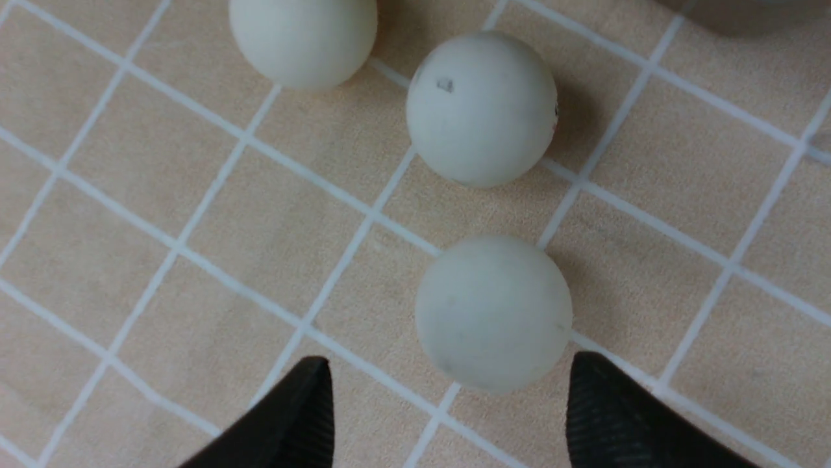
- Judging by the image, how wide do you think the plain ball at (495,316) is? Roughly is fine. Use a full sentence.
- Side to side, the width of the plain ball at (495,316) is about 4 cm.
